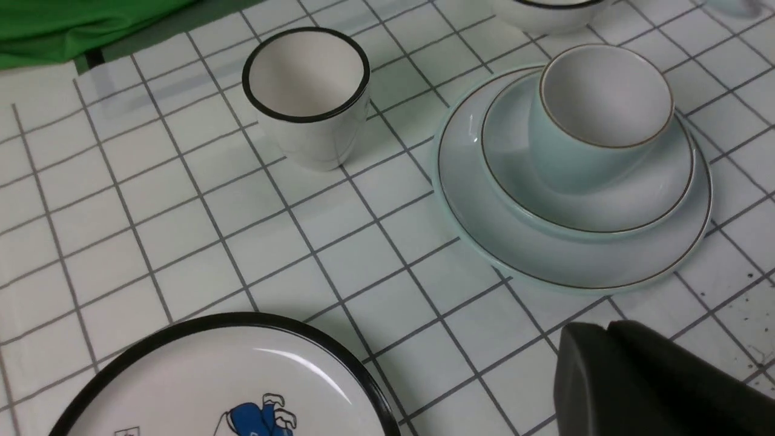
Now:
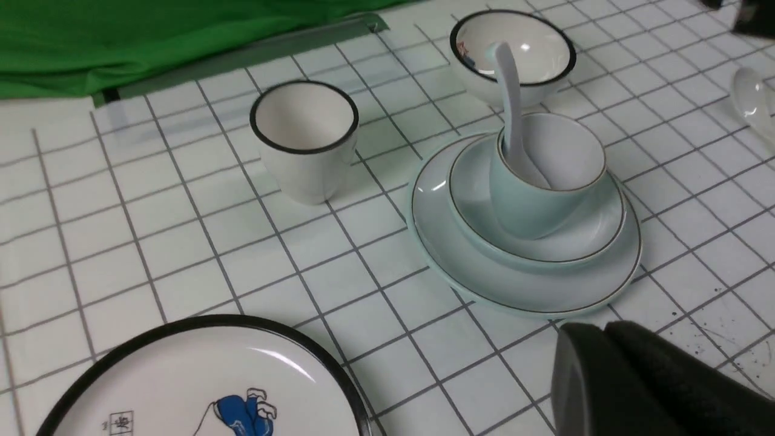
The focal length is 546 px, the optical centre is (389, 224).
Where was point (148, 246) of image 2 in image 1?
[146, 233]
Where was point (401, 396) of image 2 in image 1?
[436, 392]
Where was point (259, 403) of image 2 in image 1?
[276, 411]
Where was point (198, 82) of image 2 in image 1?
[189, 34]
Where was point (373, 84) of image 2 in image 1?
[387, 17]
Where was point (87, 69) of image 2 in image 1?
[65, 30]
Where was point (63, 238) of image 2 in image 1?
[54, 229]
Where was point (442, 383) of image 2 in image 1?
[481, 374]
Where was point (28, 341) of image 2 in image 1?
[24, 350]
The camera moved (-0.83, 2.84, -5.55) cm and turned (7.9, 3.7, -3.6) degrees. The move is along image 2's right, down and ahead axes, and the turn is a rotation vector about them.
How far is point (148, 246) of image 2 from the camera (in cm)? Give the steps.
Match in image 1: (146, 233)
Lens distortion: small
With the camera's turn undone = (146, 233) rotated by (-7.9, -3.7, 3.6) degrees = (97, 293)
Disparity in x = 97 - 148 = -51 px
Pixels from centre = 97 - 389 = -292 px
Depth = (focal length * move right - pixels from centre * move ahead) / disparity = (546 * (-0.83) - (-292) * (-5.55)) / (-51) = (-453.18 - 1620.6) / (-51) = -2073.78 / (-51) = 40.7 cm
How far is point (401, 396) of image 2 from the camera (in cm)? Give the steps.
Match in image 1: (436, 392)
Lens distortion: small
With the camera's turn undone = (436, 392) rotated by (-7.9, -3.7, 3.6) degrees = (389, 480)
Disparity in y = 480 - 396 = 84 px
Pixels from centre = 480 - 224 = 256 px
Depth = (focal length * move down - pixels from centre * move ahead) / disparity = (546 * 2.84 - 256 * (-5.55)) / 84 = (1550.64 - (-1420.8)) / 84 = 2971.44 / 84 = 35.4 cm
